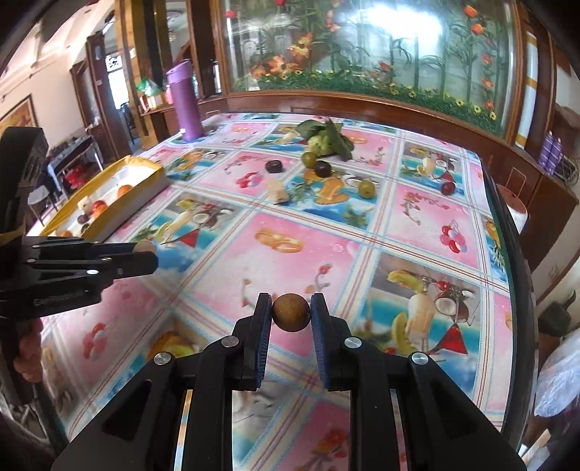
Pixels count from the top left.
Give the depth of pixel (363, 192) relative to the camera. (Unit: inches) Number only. 10.6
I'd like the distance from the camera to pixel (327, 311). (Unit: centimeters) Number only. 10.1
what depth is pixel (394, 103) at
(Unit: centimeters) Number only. 87.6
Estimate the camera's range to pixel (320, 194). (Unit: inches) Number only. 11.2
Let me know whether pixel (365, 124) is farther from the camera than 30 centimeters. Yep
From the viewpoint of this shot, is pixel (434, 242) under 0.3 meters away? Yep
